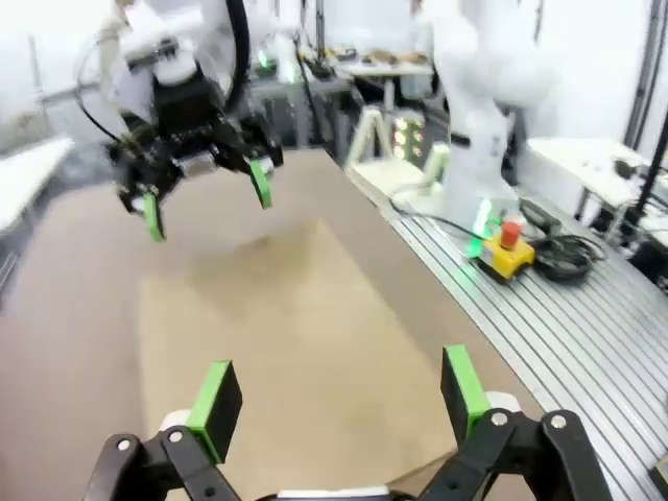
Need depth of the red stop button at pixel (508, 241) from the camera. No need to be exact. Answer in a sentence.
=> It's about 63 centimeters away.
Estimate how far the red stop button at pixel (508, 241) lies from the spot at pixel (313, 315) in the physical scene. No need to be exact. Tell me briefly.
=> Best guess: 49 centimeters.
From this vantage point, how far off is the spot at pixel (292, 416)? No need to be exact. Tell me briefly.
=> 21 centimeters.
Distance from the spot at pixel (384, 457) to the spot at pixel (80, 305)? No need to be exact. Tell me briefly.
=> Just about 41 centimeters.
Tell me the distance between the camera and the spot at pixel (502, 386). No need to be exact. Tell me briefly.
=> 33 centimeters.
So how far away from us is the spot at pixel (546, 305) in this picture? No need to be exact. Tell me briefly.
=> Roughly 61 centimeters.
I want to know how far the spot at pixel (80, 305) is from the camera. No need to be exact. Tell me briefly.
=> Around 41 centimeters.
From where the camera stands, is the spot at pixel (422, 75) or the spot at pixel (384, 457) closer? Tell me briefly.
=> Should be the spot at pixel (384, 457).
